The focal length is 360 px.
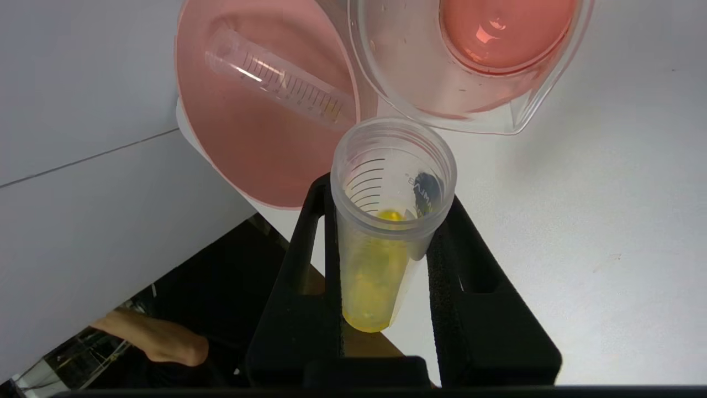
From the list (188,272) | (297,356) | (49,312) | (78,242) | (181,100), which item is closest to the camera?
(297,356)

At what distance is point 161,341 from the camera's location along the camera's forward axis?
778 mm

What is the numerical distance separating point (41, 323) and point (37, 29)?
1.414ft

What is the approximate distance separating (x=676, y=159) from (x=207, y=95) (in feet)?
0.99

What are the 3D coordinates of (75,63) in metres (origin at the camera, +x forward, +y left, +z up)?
(0.267, 0.207, 0.100)

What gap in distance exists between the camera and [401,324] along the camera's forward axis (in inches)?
14.32

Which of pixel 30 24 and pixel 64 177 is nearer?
pixel 30 24

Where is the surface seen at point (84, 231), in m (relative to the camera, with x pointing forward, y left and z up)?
(0.419, 0.315, -0.041)

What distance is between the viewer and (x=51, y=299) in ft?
1.51

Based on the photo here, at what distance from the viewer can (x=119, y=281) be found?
22.83 inches

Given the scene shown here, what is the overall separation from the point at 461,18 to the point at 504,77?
0.04m

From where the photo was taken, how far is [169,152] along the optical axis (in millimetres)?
442

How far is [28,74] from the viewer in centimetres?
24.7

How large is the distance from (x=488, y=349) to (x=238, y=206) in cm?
77.3

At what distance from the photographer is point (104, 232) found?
1.488 feet

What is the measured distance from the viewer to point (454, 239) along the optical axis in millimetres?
97

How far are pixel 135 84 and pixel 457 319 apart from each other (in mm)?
359

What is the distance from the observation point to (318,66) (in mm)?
268

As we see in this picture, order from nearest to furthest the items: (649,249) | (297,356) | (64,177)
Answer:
(297,356)
(649,249)
(64,177)

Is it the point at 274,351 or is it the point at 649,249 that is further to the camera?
the point at 649,249

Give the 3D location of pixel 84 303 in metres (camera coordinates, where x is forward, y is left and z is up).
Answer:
(0.538, 0.404, -0.163)

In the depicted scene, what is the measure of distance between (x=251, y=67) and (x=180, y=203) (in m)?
0.38
